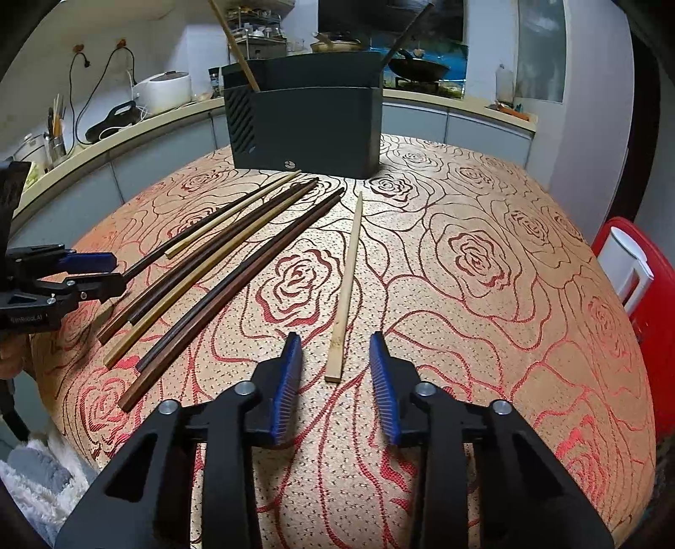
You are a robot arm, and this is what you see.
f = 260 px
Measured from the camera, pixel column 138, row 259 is 19.0 centimeters away.
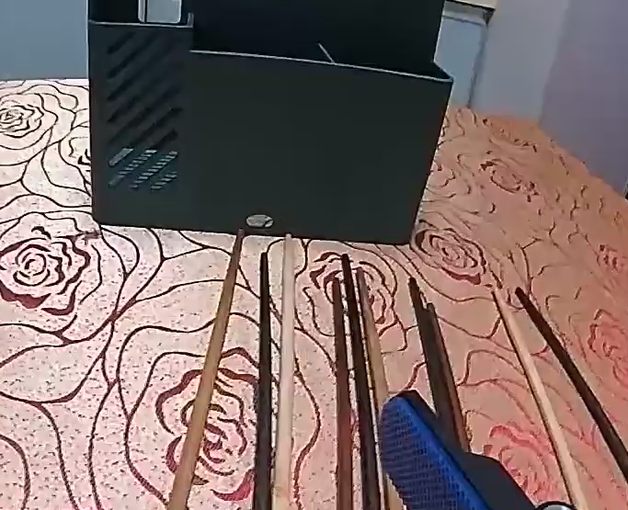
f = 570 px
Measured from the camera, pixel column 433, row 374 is 27.9 centimeters away.
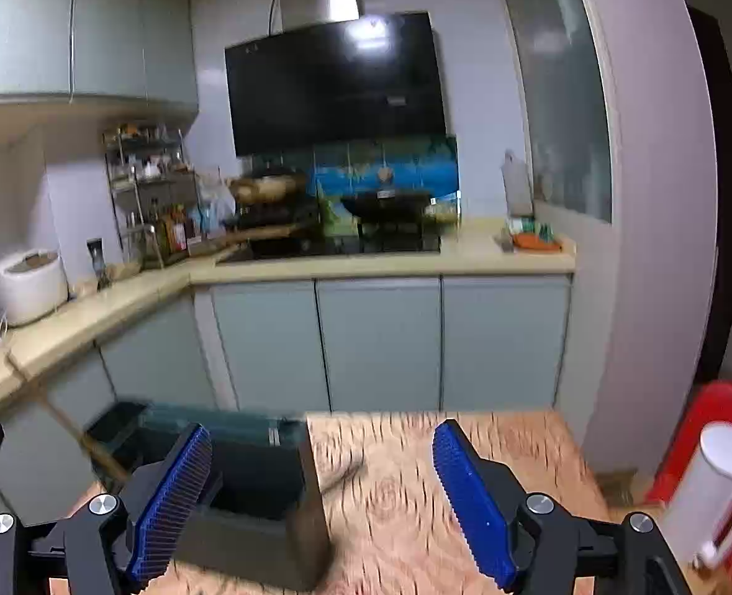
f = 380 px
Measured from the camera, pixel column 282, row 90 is 134.5 centimeters away.
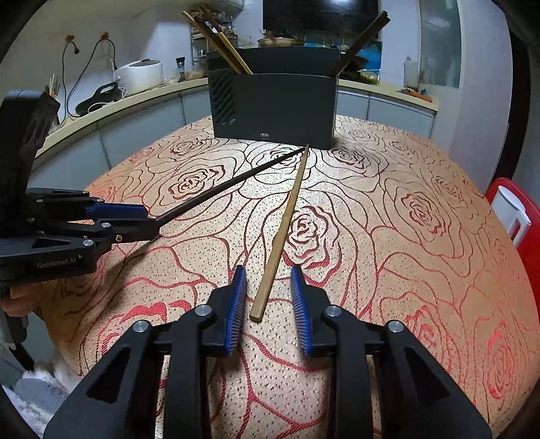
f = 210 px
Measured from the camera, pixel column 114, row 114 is 50.5 centimeters away.
